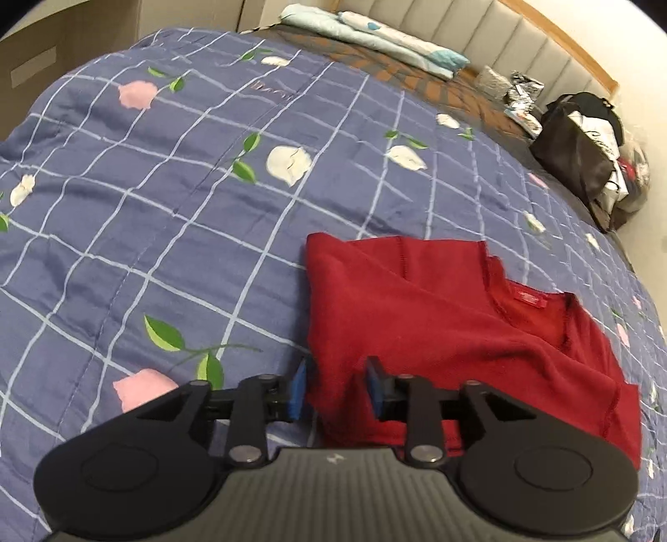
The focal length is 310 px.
Question: How far back from the lens is point (x=552, y=378) in cm? Return JSON.
Answer: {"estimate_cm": 23.1}

Question: Estimate the camera's range to point (x=425, y=68). Use cm. Return JSON.
Answer: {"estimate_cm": 81.4}

Question: From the camera's viewpoint, is point (x=554, y=121) closer in than point (x=534, y=307)? Return JSON.
Answer: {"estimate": false}

Question: I'm wondering how far point (x=425, y=68) is from point (x=173, y=50). Use cm. Return JSON.
Answer: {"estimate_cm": 83.6}

Question: camera distance: point (x=494, y=48) less than point (x=173, y=50)? Return JSON.
Answer: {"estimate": false}

Question: Estimate the distance from the camera to point (x=432, y=225). Use cm. Return JSON.
Answer: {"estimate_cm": 31.2}

